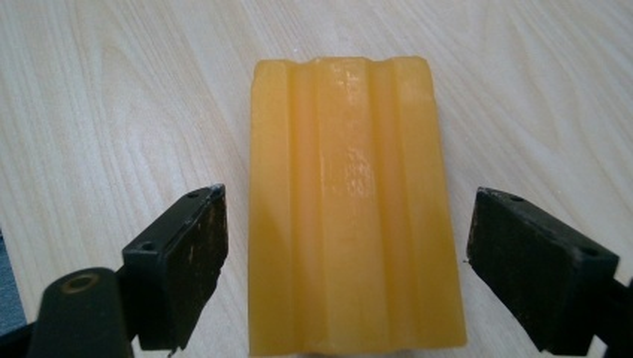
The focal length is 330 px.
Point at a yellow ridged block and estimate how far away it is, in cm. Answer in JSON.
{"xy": [351, 209], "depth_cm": 11.4}
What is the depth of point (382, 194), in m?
0.116
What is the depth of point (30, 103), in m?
0.154
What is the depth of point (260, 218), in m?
0.113
